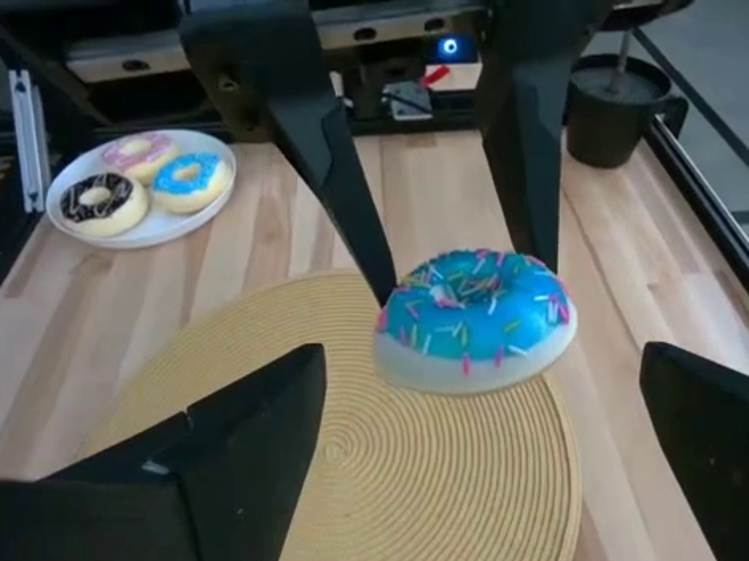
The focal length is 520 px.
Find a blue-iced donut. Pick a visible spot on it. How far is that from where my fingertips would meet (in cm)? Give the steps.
Where the fingertips would meet: pixel (498, 370), depth ≈ 10.9 cm
Blue-iced donut: pixel (476, 326), depth ≈ 10.6 cm
Ahead = object depth - fingertip depth = 10.6 - 10.9 = -0.3 cm
Right of the fingertips ≈ -0.5 cm
Down from the fingertips ≈ -0.9 cm
Straight-line distance = √(ahead² + right² + down²) = √((-0.3)² + (-0.5)² + (-0.9)²) = 1.1 cm
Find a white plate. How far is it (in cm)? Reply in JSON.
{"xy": [161, 228], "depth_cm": 53.6}
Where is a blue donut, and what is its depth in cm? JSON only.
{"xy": [172, 185], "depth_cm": 54.6}
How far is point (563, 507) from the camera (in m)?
0.364
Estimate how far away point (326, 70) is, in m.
0.121
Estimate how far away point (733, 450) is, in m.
0.083
